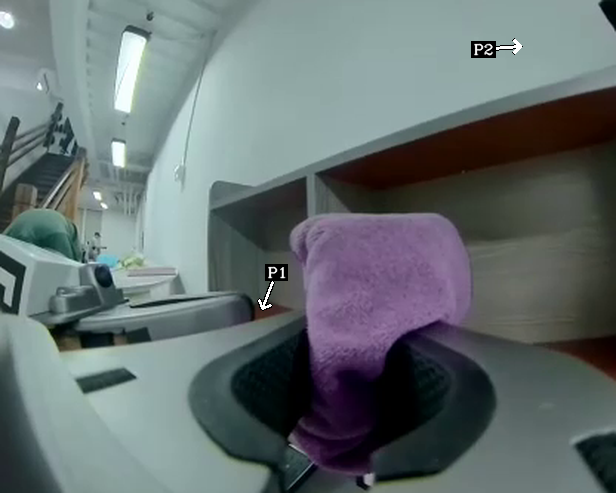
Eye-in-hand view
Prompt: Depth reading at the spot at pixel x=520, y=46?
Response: About 13.1 cm.

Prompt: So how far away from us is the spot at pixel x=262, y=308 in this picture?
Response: About 47.8 cm.

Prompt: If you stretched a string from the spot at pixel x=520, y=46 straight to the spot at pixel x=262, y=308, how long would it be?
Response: About 62.4 cm.

